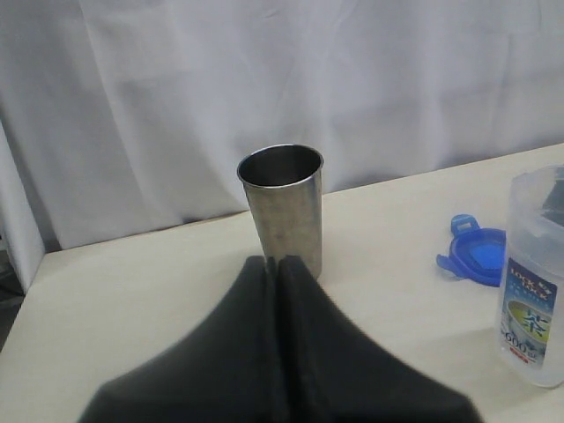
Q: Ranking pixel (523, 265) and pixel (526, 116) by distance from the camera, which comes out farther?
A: pixel (526, 116)
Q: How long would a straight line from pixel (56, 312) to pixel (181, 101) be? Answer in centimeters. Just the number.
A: 29.8
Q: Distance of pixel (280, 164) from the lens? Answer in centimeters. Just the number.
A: 50.9
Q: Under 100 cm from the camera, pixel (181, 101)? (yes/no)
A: Yes
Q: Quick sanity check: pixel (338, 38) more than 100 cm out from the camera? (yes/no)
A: No
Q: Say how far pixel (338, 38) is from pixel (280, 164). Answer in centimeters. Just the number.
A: 17.8
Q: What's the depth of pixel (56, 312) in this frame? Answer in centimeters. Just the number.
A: 53.2
